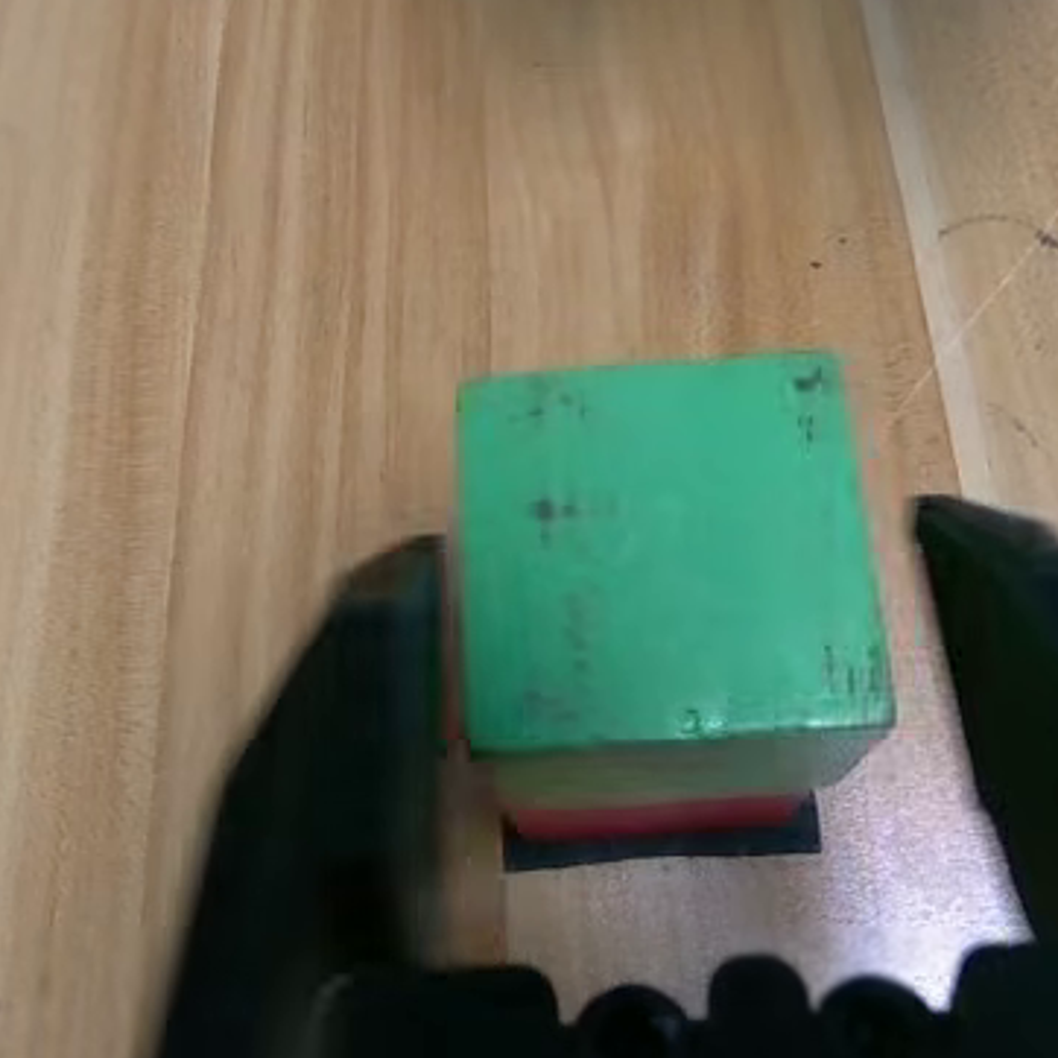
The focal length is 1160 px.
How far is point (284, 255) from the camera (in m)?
0.23
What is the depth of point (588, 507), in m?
0.12
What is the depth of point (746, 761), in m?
0.13
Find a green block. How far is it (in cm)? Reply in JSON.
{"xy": [664, 553], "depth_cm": 12.0}
